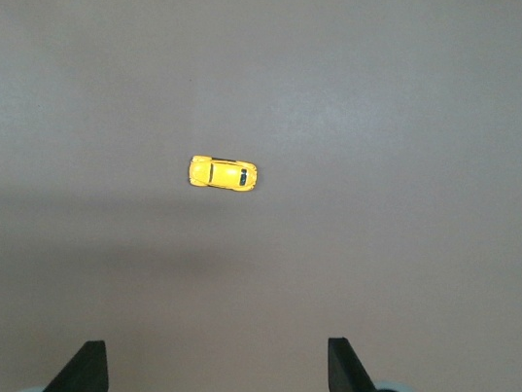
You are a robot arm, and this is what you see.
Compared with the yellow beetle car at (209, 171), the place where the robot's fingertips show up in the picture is lower.
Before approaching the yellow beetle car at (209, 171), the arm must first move 3.8 centimetres to the left and 6.6 centimetres up.
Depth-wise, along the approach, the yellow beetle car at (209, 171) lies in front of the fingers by 43.1 centimetres.
